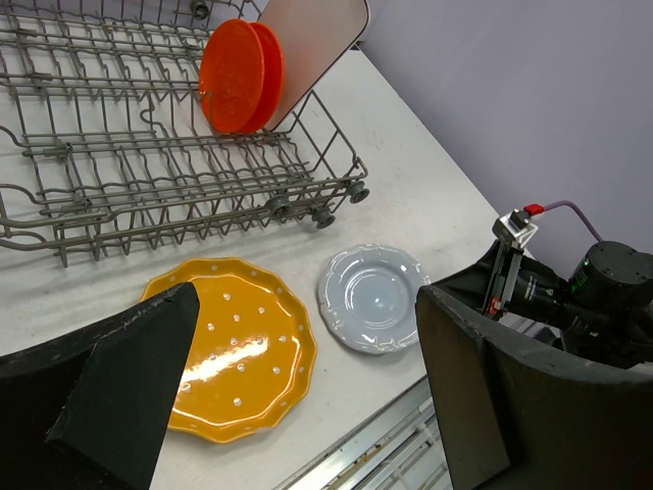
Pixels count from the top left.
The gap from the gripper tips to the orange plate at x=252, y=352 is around 11.8 in.
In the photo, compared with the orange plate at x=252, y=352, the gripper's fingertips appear higher.
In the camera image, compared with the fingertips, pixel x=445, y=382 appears lower.
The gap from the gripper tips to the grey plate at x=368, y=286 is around 15.9 in.
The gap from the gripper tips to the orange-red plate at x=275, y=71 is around 17.7 in.
